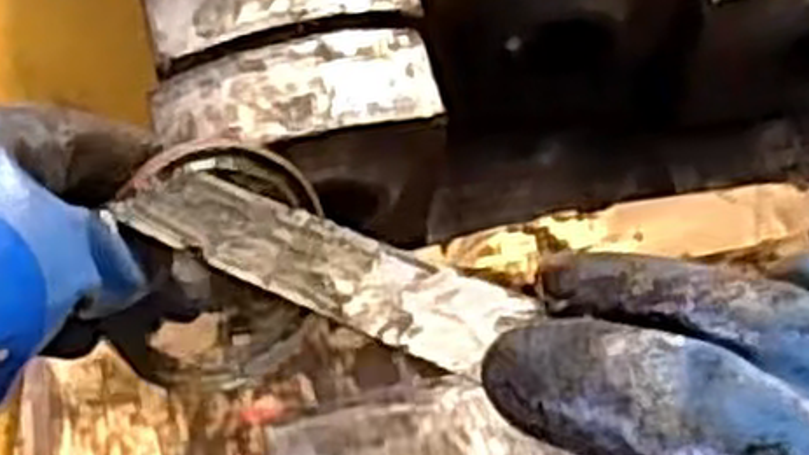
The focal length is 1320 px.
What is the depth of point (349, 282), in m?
0.387
